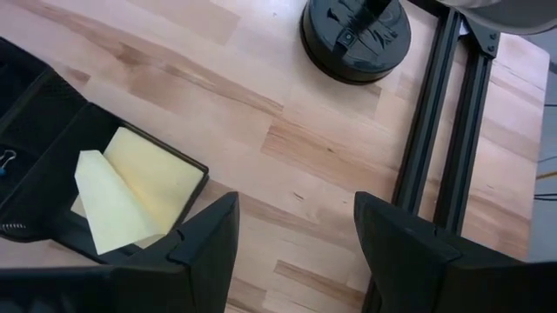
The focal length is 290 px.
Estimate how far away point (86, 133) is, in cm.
21.5
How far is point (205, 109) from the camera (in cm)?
28.0
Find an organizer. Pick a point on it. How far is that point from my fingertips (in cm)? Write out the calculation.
Where the fingertips would meet: pixel (304, 203), depth ≈ 10.9 cm
Organizer: pixel (55, 125), depth ≈ 19.0 cm
Forward = object depth - fingertip depth = 19.0 - 10.9 = 8.1 cm
Right of the fingertips ≈ -16.0 cm
Down from the fingertips ≈ -3.8 cm
Straight-line distance = sqrt(forward^2 + right^2 + down^2) = sqrt(8.1^2 + (-16.0)^2 + (-3.8)^2) = 18.3 cm
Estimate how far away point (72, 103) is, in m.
0.196
